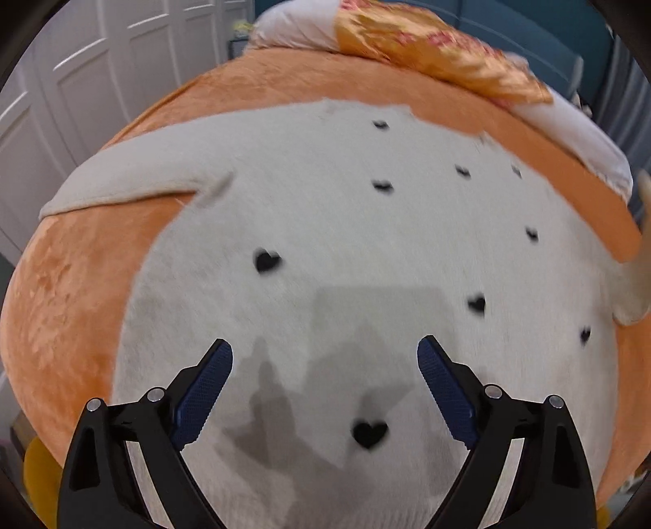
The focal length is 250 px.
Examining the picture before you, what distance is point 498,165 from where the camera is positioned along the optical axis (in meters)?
0.278

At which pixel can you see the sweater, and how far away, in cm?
(366, 252), 18.7 cm

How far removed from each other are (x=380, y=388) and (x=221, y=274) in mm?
130

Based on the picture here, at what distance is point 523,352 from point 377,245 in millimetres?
156

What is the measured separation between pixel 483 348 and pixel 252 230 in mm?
199

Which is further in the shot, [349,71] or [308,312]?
[349,71]

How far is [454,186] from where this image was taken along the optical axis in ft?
0.781

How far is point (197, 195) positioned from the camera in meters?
0.207

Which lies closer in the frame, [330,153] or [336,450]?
[336,450]

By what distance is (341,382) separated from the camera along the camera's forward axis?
0.140 meters

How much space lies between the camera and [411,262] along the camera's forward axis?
0.610 feet

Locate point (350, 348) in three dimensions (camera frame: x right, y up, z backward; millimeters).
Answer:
(15, -46, -151)

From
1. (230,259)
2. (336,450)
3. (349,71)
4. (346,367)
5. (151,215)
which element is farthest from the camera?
(349,71)

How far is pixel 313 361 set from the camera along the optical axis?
14.4 cm

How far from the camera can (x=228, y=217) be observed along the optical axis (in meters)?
0.193

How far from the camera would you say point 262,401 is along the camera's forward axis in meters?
0.128

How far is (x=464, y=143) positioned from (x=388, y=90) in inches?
9.58

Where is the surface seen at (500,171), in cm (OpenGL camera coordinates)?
(24.1, 14.1, -26.8)
